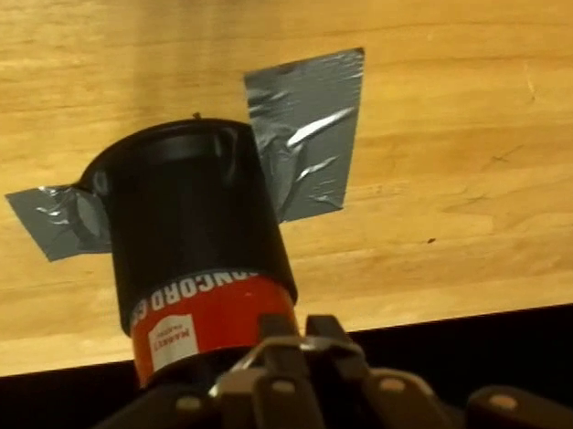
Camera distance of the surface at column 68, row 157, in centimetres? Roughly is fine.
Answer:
approximately 29 cm
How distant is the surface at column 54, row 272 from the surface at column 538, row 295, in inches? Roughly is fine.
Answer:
approximately 15 in
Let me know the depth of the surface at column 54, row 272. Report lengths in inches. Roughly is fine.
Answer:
approximately 15 in
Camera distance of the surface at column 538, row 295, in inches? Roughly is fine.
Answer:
approximately 23 in
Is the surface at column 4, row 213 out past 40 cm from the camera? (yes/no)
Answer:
no
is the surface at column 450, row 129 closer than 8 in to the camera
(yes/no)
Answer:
no
